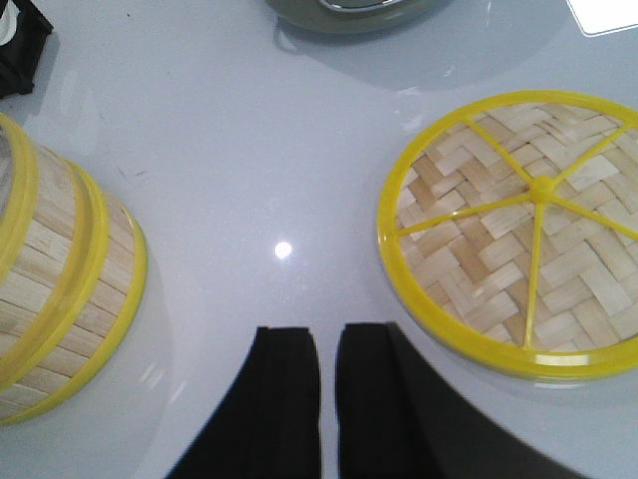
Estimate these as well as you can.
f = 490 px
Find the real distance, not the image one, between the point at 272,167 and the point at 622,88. 293mm.
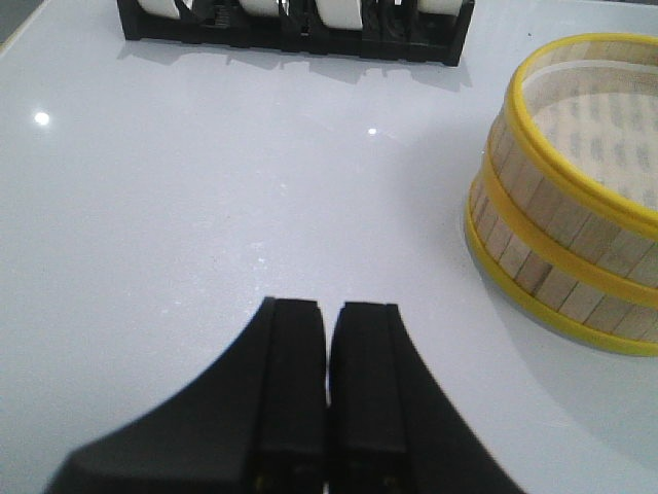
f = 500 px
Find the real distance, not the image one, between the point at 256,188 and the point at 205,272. 98mm.
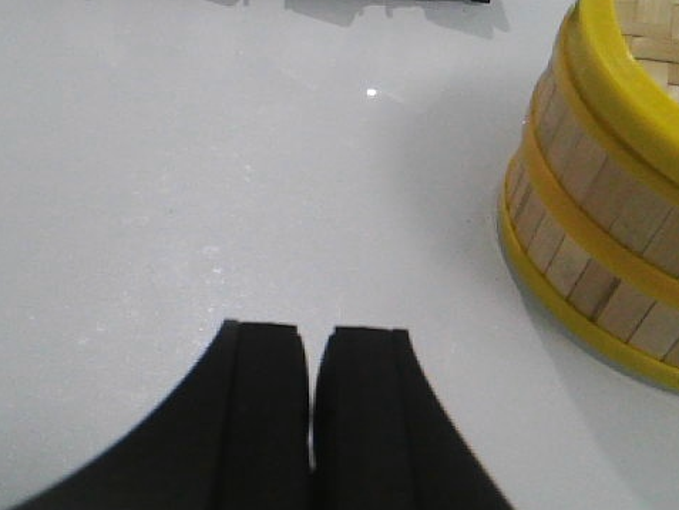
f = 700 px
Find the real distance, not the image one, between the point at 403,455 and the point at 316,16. 535mm.
